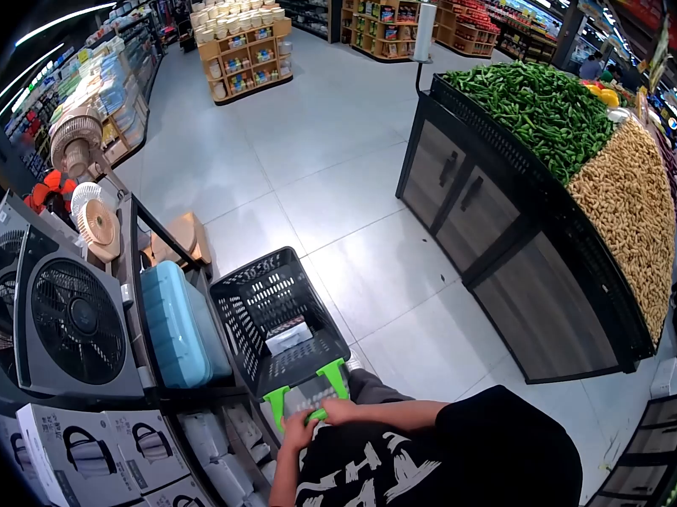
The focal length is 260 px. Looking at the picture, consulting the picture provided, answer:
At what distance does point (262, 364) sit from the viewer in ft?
3.41

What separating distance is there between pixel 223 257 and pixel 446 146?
157.2 centimetres

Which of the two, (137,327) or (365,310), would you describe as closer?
(137,327)

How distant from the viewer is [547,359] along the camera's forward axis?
1.01 m

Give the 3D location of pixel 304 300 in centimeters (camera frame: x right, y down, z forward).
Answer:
(-18.1, 25.3, 137.5)

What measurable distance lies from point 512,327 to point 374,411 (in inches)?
46.47

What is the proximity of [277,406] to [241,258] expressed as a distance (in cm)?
118.5

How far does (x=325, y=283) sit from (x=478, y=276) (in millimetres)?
914

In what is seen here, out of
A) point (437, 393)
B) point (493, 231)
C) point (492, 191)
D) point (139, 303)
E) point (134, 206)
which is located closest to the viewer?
point (139, 303)

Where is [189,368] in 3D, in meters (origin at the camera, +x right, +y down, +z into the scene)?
(-0.579, 0.436, 0.812)

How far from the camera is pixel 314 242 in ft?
5.46

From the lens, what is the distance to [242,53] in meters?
2.31

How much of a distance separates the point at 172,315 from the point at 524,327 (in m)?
1.73

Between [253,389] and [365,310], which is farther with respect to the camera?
[365,310]

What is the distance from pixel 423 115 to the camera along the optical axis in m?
1.16

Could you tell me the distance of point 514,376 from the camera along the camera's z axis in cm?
123.4

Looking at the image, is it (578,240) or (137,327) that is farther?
(578,240)

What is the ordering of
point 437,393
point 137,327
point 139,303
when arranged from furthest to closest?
point 437,393 > point 139,303 > point 137,327

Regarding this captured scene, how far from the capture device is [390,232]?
5.659 feet

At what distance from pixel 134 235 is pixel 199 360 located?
527 millimetres

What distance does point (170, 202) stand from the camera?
2.03 m

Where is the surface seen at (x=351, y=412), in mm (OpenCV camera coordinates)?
(23, 364, 515)

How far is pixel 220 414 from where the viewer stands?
777mm
